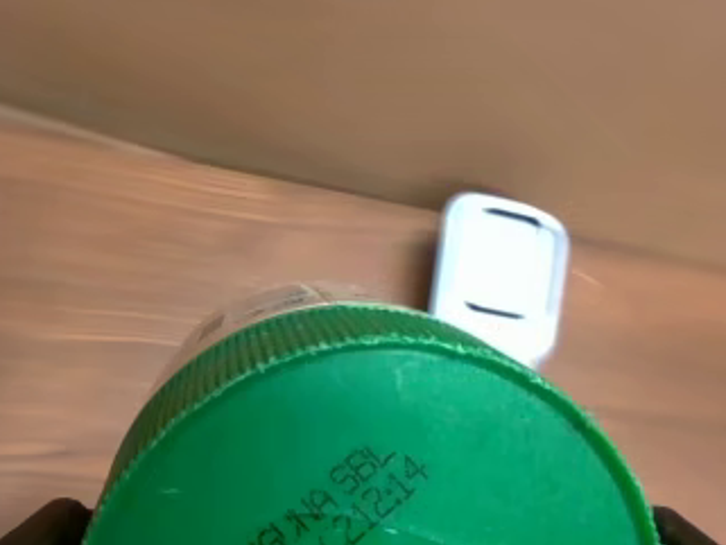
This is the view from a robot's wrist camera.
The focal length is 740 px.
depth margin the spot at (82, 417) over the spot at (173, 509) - 44.5 cm
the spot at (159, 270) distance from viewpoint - 58.4 cm
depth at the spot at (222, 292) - 59.0 cm
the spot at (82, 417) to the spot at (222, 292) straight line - 14.2 cm
